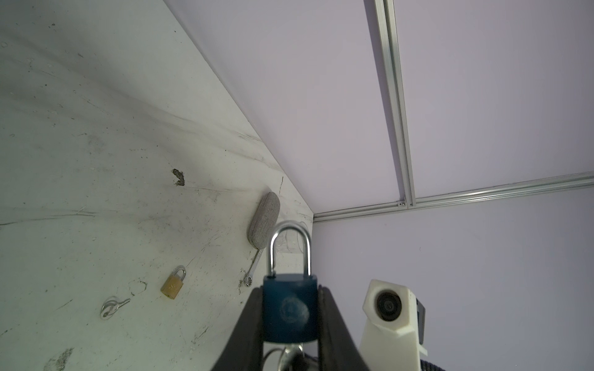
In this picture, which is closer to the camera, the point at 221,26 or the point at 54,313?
the point at 54,313

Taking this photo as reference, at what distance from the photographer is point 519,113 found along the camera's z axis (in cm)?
50.2

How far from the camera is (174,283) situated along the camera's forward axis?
0.328 meters

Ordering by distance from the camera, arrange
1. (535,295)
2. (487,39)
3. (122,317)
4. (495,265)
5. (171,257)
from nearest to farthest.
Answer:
1. (122,317)
2. (171,257)
3. (487,39)
4. (535,295)
5. (495,265)

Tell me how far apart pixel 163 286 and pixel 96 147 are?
0.681 ft

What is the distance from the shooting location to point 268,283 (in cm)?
8.6

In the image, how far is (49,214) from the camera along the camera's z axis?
232 mm

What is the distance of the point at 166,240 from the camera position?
1.118ft

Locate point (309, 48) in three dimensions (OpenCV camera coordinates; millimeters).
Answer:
(41, -282, 469)

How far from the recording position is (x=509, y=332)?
1.727 feet

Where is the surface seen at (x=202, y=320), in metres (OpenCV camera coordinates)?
(-0.158, 0.227, 0.369)

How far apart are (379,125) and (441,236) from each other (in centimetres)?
42.6

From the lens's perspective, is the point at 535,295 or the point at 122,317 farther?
the point at 535,295

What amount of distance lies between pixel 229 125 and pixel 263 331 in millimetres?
513

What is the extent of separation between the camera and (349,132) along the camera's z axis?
617mm

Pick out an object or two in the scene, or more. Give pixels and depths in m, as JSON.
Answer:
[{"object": "blue padlock", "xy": [291, 313], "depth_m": 0.076}, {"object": "small brass padlock", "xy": [173, 286], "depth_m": 0.325}, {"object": "loose key", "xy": [112, 308], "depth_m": 0.264}]

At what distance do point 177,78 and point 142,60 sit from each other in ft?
0.208

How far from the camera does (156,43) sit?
15.28 inches
